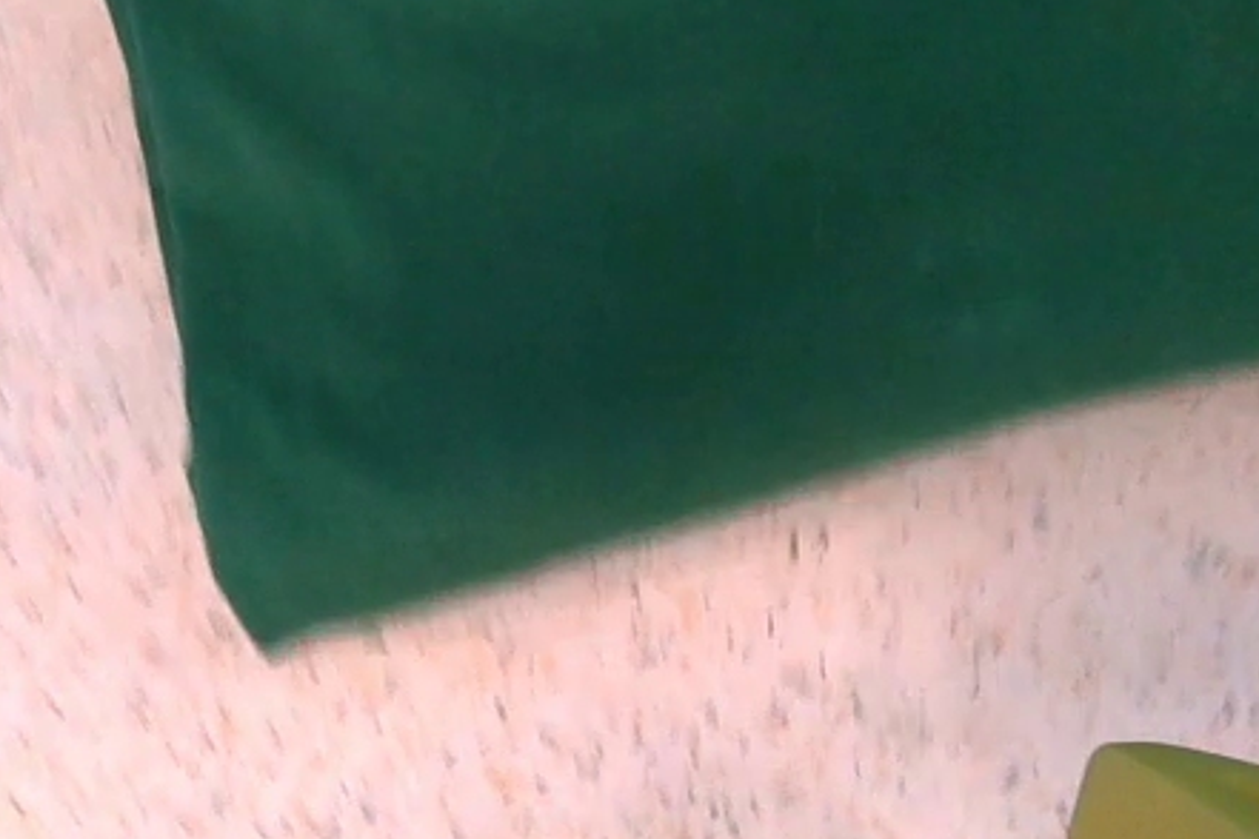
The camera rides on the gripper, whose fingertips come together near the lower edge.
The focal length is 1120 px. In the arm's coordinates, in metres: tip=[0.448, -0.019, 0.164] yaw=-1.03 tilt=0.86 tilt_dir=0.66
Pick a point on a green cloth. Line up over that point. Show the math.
Green cloth: pixel (700, 104)
Spot straight below the gripper: (612, 827)
Gap right in the picture ≈ 0.028 m
Gap up in the picture ≈ 0.145 m
Picture right, in the arm's axes = (cos(yaw), sin(yaw)) = (cos(-1.03), sin(-1.03)) = (0.515, -0.857)
Picture up, in the arm's axes = (-sin(yaw), cos(yaw)) = (0.857, 0.515)
Move = gap right × picture right + gap up × picture up = 0.028 × (0.515, -0.857) + 0.145 × (0.857, 0.515) = (0.139, 0.051) m
Goal = tip + move = (0.448, -0.019) + (0.139, 0.051) = (0.587, 0.032) m
Length of the move = √(0.139² + 0.051²) = 0.148 m
Lined up to begin with (within 0.02 m)? 0.148 ≥ 0.02, so no
